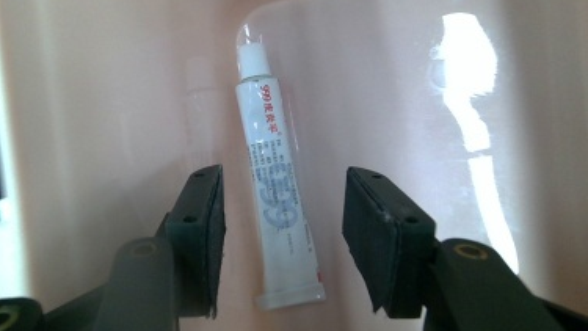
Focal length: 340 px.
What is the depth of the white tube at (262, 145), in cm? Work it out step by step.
Real size ~ 14.3 cm
Endpoints: (240, 30), (293, 304)
Size in the image = sqrt((293 - 240)**2 + (304 - 30)**2) = 279 px
Depth = focal length * real size / size in the image = 340 * 14.3 / 279 = 17.4 cm
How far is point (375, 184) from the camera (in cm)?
8.7
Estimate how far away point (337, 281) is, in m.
0.174
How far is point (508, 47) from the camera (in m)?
0.146
